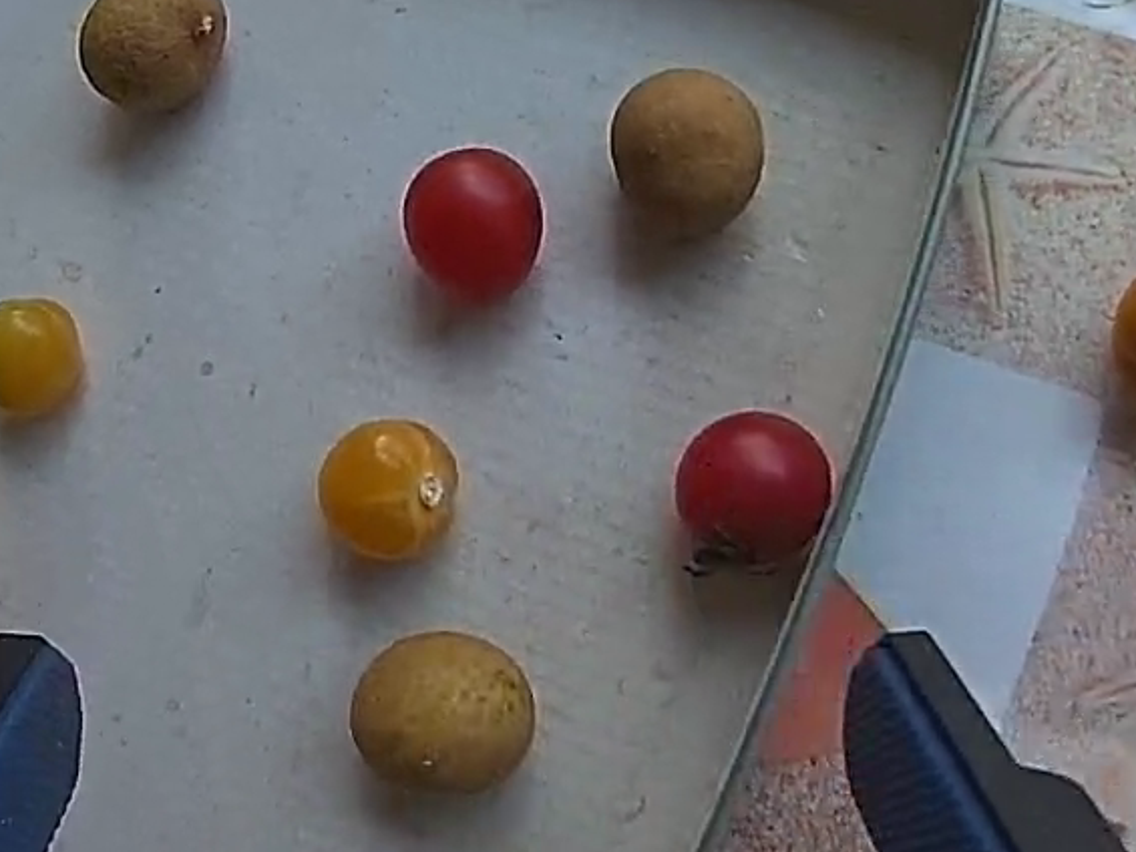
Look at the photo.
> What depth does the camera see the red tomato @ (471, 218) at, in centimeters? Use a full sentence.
The image puts the red tomato @ (471, 218) at a depth of 19.5 cm.
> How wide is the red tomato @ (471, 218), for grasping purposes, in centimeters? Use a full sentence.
The width of the red tomato @ (471, 218) is 2.4 cm.
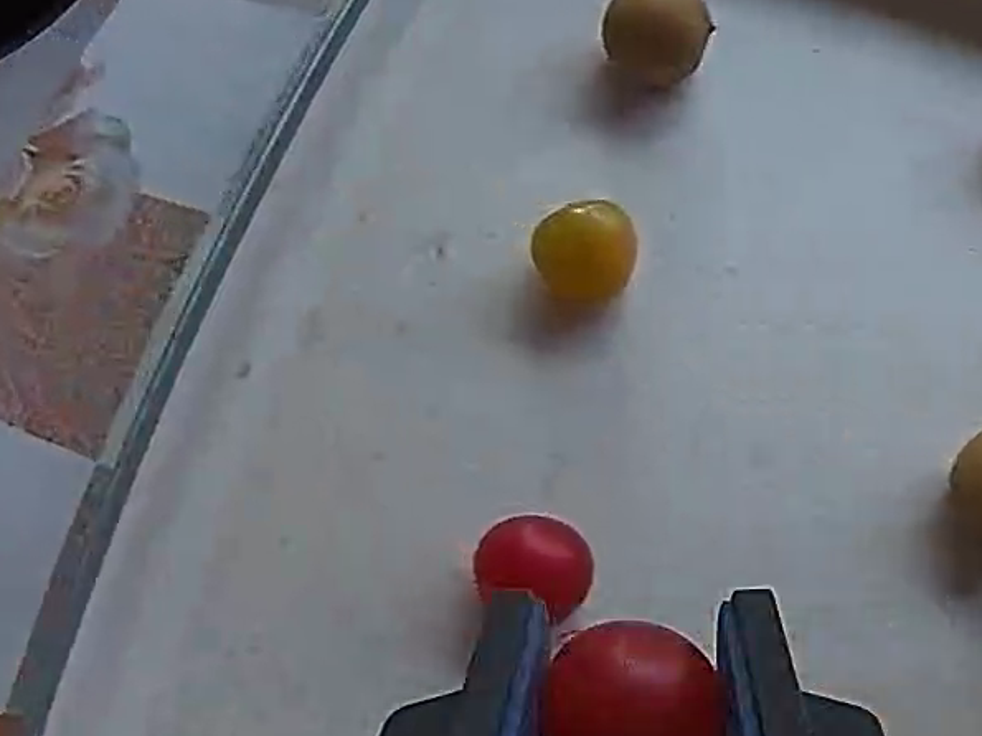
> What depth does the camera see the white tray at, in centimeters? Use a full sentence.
The image puts the white tray at a depth of 20.7 cm.
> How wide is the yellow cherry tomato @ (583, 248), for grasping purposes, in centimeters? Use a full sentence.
The width of the yellow cherry tomato @ (583, 248) is 2.2 cm.
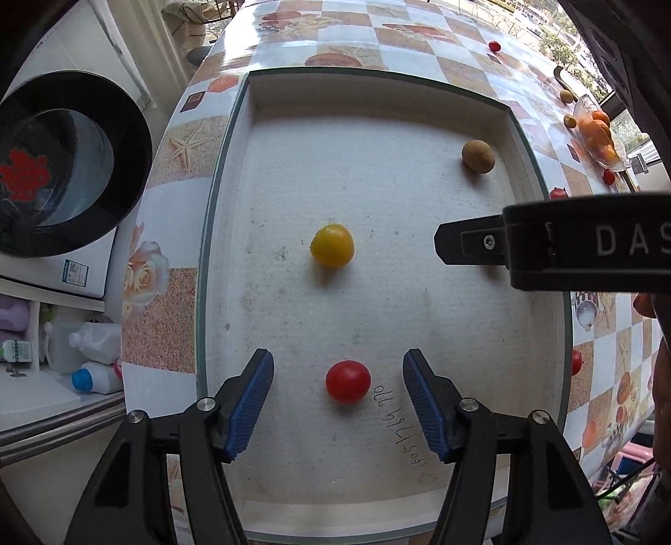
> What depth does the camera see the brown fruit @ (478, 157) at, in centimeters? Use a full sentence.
The image puts the brown fruit @ (478, 157) at a depth of 14.3 cm.
